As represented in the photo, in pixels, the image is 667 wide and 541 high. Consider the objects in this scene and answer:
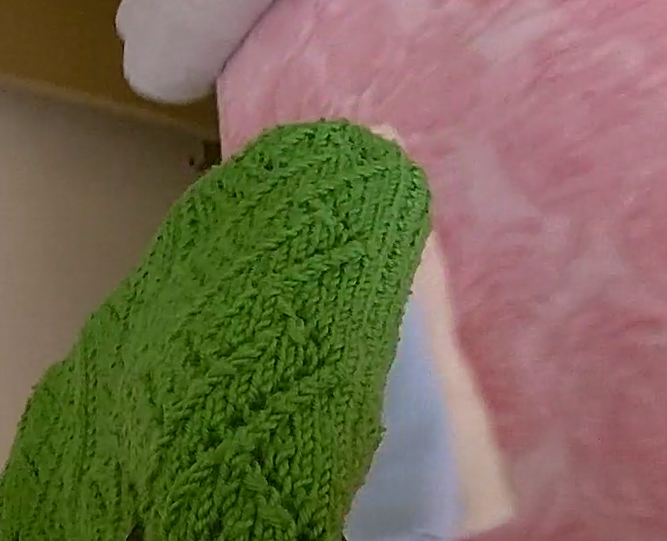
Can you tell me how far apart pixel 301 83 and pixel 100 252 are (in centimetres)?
105.7

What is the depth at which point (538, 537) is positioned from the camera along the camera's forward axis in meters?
0.359

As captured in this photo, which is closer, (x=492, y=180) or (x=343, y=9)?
(x=492, y=180)

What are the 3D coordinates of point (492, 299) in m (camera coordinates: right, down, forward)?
(0.111, 0.018, 0.443)

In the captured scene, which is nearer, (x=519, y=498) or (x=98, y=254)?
(x=519, y=498)

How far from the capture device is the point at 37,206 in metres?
1.494

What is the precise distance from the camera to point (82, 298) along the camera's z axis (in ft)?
4.794

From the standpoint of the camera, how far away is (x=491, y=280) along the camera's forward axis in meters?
0.447

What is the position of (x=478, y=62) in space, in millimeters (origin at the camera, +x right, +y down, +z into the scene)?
(120, -169, 493)

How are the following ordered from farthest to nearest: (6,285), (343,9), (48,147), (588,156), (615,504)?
(48,147)
(6,285)
(343,9)
(588,156)
(615,504)

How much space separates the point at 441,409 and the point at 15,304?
125.4 centimetres

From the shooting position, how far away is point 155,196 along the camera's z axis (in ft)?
5.739

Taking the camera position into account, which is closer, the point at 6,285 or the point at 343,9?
the point at 343,9

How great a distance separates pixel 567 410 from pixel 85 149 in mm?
1590

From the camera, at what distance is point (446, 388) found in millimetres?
368

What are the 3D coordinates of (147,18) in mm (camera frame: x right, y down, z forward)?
(-216, -321, 735)

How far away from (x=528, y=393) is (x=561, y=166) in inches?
6.08

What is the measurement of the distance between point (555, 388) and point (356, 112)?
322 mm

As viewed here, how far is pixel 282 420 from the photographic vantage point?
11.3 centimetres

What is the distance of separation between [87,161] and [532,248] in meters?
1.492

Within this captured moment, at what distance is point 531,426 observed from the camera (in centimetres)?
39.1

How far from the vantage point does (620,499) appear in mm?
331

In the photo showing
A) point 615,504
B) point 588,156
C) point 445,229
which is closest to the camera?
point 615,504
